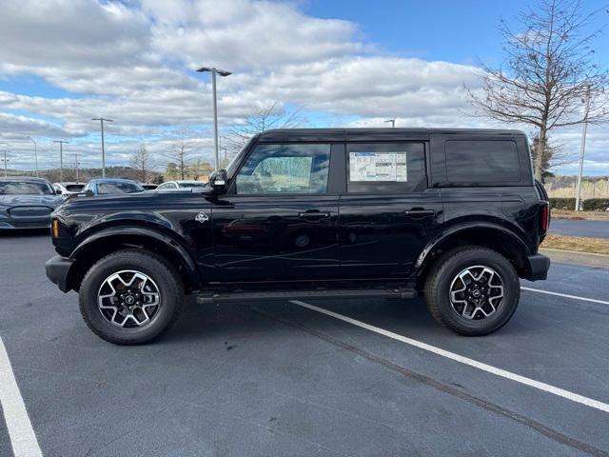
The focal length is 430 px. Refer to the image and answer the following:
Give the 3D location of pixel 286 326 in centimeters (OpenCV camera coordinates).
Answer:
(-18, 102, 445)

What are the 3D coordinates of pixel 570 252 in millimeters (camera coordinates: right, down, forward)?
(5378, 491, 8633)

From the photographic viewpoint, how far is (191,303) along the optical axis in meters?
5.29

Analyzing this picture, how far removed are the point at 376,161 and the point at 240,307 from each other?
2.36m

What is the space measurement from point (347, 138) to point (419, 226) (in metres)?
1.07

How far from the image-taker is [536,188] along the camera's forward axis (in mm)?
4203

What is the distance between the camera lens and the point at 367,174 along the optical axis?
409 cm

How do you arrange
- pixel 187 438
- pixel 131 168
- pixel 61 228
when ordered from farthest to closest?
pixel 131 168 → pixel 61 228 → pixel 187 438

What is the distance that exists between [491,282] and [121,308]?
3.48m

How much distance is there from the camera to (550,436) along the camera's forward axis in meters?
2.56

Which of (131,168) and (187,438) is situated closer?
(187,438)

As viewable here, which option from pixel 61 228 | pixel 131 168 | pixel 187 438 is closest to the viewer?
pixel 187 438

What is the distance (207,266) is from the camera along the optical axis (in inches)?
155

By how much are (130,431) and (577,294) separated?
5.68 meters

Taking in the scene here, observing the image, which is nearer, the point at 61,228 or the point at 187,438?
the point at 187,438

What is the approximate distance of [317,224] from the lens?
155 inches

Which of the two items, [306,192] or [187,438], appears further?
[306,192]

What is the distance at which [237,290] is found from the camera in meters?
4.05

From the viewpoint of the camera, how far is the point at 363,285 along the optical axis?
419 cm

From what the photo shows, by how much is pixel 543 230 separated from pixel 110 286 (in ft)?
13.7

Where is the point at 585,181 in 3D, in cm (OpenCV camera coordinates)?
(2371, -397, 3600)

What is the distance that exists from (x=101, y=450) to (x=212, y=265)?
181 centimetres

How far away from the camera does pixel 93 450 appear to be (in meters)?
2.41
